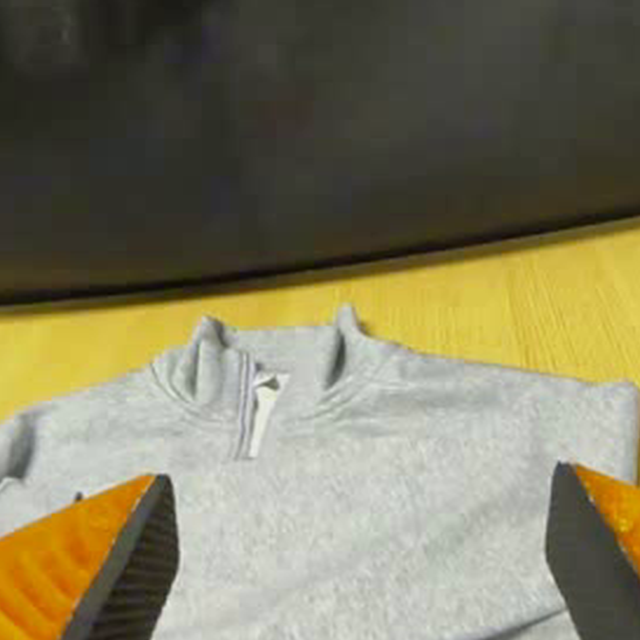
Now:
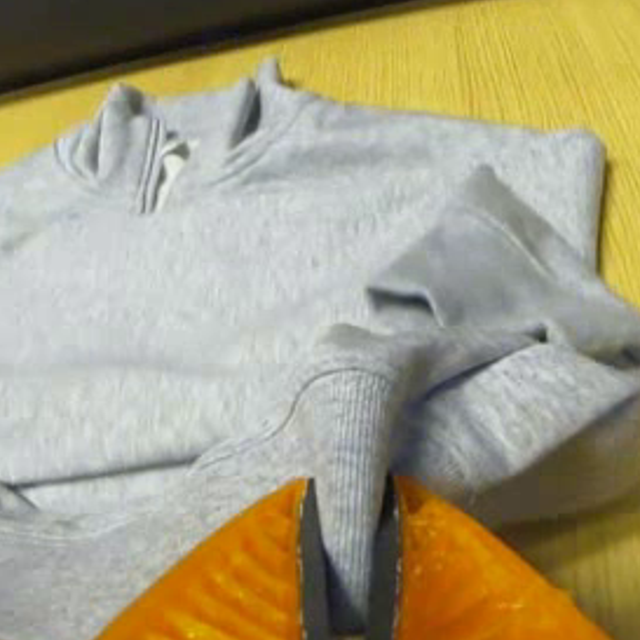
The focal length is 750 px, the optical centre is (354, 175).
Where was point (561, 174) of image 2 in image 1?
[609, 417]
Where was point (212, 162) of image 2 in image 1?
[306, 399]
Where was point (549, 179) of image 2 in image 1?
[600, 421]
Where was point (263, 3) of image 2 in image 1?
[331, 246]
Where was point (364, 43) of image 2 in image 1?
[426, 283]
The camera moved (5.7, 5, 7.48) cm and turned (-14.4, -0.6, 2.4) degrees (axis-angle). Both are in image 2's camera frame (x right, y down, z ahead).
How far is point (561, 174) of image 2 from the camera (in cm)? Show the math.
Match in image 1: (609, 417)
Lens distortion: too large to triangulate
Estimated depth ≈ 32.9 cm
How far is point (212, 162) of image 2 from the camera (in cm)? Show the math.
Match in image 1: (306, 399)
Lens distortion: too large to triangulate
Estimated depth ≈ 41.3 cm
